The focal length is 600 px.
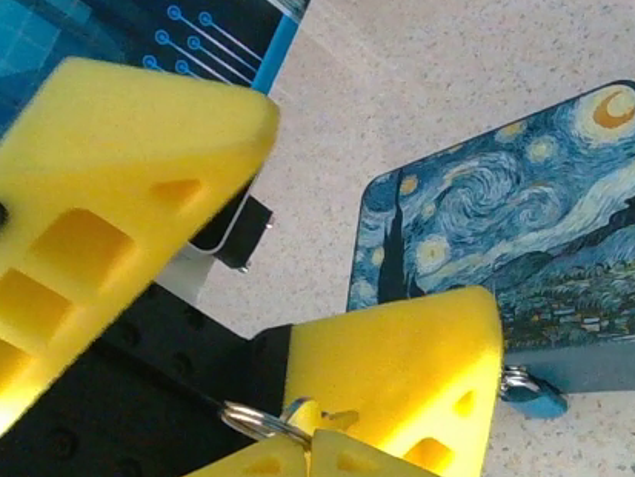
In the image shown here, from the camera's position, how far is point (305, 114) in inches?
26.29

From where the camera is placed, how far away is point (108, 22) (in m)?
0.718

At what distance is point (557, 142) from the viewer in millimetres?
298

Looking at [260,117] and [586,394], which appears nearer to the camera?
[260,117]

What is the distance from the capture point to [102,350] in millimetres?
137

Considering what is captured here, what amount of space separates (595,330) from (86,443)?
0.201m

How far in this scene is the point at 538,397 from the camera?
0.302 m

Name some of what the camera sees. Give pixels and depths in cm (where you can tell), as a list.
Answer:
- silvery ring (254,414)
- padlock (532,394): 30.4 cm
- starry-night tin (521,237): 29.0 cm

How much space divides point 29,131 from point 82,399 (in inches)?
2.78

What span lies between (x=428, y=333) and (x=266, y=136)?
0.053m

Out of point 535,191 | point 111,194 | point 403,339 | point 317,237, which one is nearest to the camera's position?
point 111,194

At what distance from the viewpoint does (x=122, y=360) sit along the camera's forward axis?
140 millimetres

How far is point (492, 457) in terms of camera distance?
1.098ft

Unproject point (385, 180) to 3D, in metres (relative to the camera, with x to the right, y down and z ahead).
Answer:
(0.043, -0.037, 0.384)

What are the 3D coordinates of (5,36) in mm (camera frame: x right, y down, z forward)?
(-347, -224, 654)

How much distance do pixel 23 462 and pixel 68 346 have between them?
4.3cm

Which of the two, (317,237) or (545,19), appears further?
(317,237)

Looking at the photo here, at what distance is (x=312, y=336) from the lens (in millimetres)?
147
